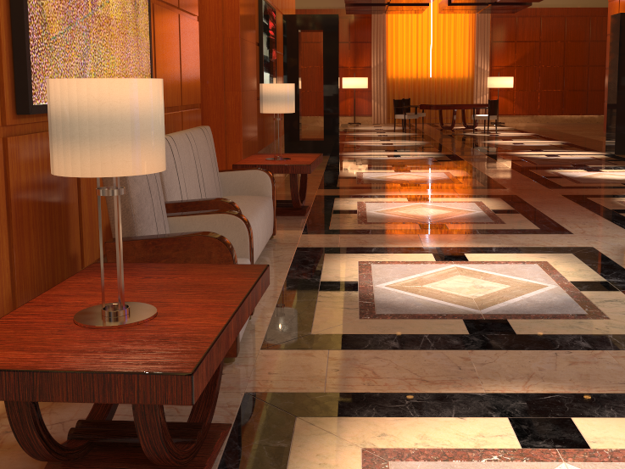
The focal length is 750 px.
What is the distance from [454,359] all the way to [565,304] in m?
1.16

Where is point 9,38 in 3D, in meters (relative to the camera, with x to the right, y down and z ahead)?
(-1.27, -0.82, 3.15)

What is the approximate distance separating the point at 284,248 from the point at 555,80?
20.7 metres

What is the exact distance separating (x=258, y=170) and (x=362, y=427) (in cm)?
350

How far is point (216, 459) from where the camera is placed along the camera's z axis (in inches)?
103

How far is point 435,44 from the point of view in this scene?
24.1 meters

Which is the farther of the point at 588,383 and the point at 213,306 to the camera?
the point at 588,383

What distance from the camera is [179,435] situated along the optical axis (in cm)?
255

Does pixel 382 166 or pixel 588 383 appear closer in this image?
pixel 588 383

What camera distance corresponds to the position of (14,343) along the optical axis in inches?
85.2

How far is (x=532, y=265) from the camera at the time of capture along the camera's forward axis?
519 cm

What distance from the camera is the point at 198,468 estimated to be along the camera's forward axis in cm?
247

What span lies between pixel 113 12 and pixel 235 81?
4238 millimetres

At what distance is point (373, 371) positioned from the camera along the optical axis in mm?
3352

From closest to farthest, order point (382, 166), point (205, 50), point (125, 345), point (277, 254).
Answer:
1. point (125, 345)
2. point (277, 254)
3. point (205, 50)
4. point (382, 166)

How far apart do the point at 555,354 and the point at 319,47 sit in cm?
2191

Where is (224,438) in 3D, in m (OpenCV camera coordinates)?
(-0.31, 0.72, 2.73)

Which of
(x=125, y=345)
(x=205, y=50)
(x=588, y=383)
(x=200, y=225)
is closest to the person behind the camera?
(x=125, y=345)

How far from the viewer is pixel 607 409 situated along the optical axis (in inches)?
115

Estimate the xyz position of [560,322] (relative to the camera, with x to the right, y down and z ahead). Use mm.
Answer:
(1313, 465, 3961)

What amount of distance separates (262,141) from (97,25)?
7.66 metres

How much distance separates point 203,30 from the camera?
8391 millimetres

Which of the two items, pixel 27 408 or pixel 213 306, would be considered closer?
pixel 27 408
